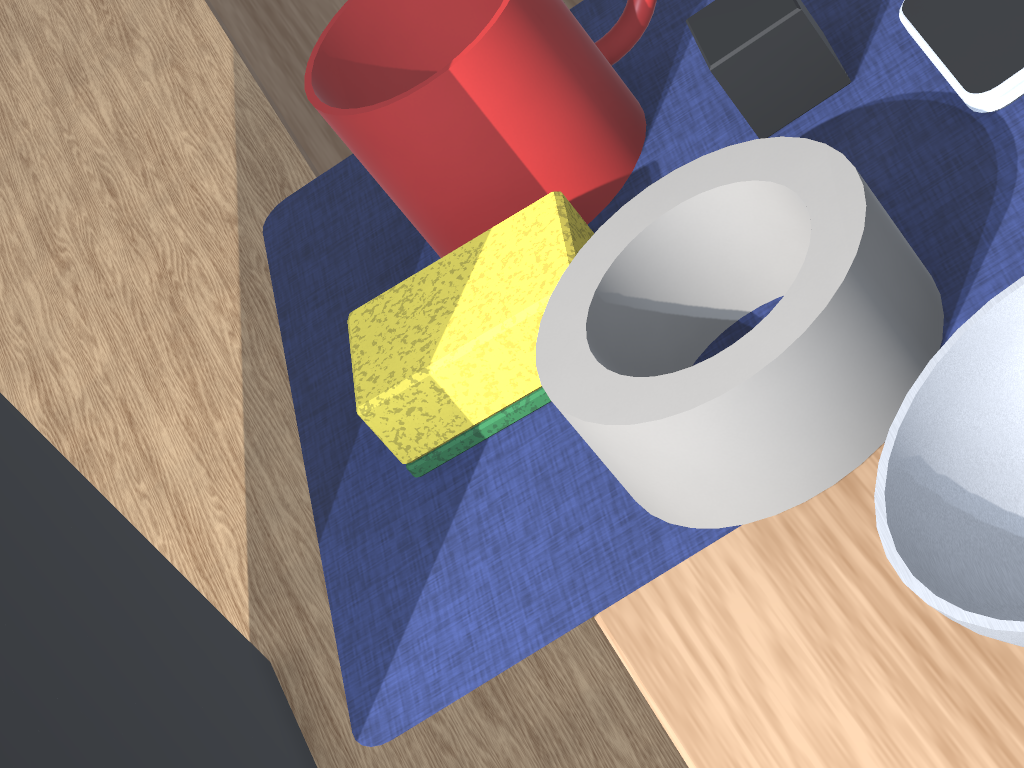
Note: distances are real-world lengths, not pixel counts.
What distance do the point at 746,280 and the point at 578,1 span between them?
23.0 centimetres

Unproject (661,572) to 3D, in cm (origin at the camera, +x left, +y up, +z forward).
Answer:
(-4.4, -5.5, 85.9)

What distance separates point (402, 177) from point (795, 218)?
0.17 m

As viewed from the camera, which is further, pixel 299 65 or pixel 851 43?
pixel 299 65

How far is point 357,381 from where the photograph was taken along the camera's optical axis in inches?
37.44

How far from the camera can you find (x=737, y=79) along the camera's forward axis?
0.96 meters

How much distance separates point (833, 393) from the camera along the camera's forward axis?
0.83 m

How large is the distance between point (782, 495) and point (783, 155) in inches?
4.16

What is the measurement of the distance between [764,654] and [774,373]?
0.08 metres

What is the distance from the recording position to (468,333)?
933mm

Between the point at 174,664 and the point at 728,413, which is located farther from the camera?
the point at 174,664

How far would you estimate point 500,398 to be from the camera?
0.94 m

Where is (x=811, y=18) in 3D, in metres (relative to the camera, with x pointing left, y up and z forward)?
(-0.099, 0.121, 0.979)

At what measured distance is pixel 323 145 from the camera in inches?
45.04

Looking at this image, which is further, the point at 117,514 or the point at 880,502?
the point at 117,514

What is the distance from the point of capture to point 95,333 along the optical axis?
2834mm

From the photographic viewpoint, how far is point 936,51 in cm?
94.0

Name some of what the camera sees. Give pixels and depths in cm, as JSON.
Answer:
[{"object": "cube", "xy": [768, 59], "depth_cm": 95.9}, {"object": "sponge", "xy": [463, 338], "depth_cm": 93.3}]
